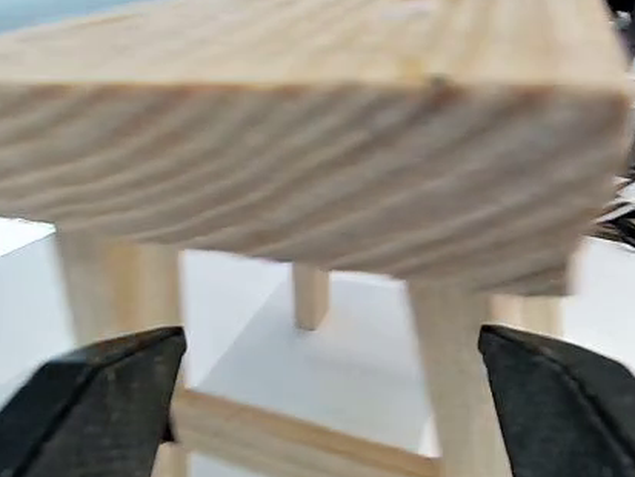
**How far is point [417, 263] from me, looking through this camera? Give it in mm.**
64mm

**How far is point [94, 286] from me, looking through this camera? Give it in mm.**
142mm

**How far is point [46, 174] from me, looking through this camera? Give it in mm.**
80mm

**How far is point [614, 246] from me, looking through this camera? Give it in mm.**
429mm

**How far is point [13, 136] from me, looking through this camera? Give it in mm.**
78mm

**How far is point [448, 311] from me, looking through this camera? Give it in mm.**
107mm

